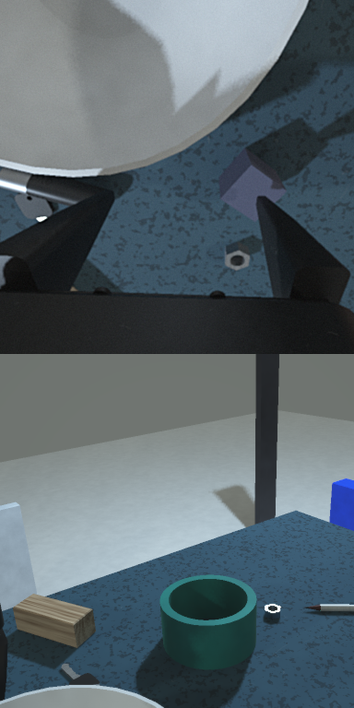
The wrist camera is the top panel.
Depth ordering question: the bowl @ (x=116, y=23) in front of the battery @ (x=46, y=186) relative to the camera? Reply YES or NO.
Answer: YES
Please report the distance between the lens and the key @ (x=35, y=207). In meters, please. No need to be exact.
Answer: 0.20 m
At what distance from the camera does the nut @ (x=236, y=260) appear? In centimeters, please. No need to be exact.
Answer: 20 cm
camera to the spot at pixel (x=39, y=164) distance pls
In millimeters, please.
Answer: 111 mm
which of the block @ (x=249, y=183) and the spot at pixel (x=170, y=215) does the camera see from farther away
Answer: the spot at pixel (x=170, y=215)
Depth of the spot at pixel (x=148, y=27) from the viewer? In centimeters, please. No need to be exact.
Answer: 13 cm
